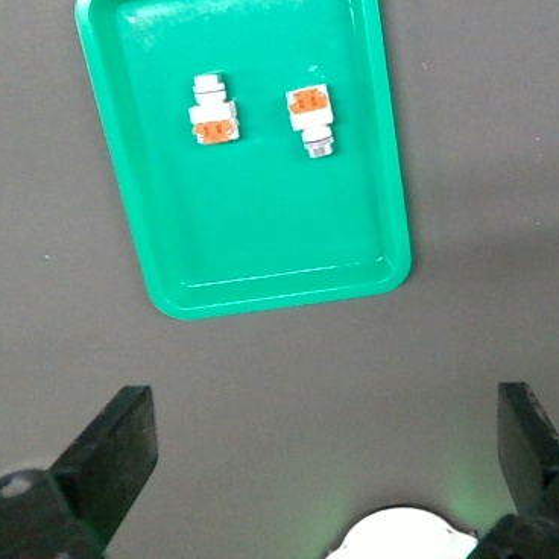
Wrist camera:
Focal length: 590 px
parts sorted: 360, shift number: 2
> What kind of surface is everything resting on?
A plain grey surface
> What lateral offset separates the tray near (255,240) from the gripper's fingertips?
Left by 4.0in.
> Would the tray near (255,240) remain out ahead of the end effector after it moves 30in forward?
No.
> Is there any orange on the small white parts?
Yes, both of them have an orange section.
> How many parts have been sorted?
360 parts
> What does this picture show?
A green tray holding two small white and orange parts sits on a grey surface, with dark gripper fingers at the lower edge of the view.
